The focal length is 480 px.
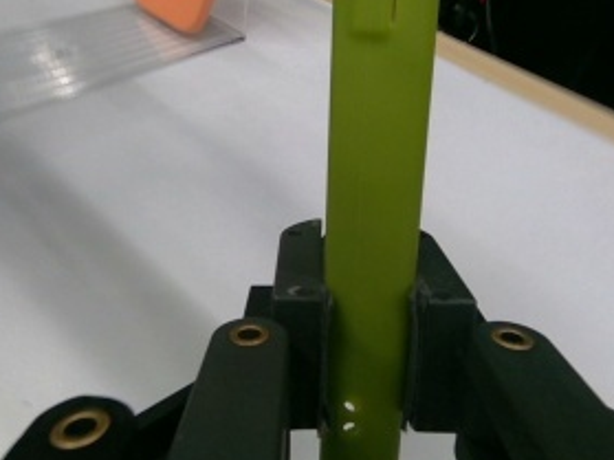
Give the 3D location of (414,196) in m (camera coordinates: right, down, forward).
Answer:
(0.017, -0.005, 0.075)

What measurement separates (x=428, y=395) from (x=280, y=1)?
415 mm

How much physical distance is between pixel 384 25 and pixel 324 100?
0.852 feet

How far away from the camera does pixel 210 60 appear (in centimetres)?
33.3

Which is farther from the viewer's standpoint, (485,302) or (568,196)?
(568,196)

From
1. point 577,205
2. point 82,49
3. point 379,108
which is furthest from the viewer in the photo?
point 82,49

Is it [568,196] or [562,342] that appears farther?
[568,196]

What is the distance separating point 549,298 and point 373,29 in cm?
20.2

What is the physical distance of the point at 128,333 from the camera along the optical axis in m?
0.184

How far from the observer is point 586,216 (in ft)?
0.904

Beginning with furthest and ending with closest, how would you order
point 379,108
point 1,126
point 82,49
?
1. point 82,49
2. point 1,126
3. point 379,108

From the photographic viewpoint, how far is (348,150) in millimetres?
74

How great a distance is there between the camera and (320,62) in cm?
35.5

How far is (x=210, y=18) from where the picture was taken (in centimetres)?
37.5

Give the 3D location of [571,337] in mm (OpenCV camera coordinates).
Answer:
(118, 48, 214)

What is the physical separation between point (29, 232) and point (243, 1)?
24.5 cm

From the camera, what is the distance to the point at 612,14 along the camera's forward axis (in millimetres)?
1240

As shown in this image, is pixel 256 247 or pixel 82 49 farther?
pixel 82 49

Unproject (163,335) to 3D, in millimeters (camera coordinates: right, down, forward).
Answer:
(-55, 41, 186)

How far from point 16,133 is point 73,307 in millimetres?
122

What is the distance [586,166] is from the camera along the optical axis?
1.025 feet

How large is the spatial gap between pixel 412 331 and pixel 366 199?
22 millimetres

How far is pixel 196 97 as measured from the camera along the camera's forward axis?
300 mm
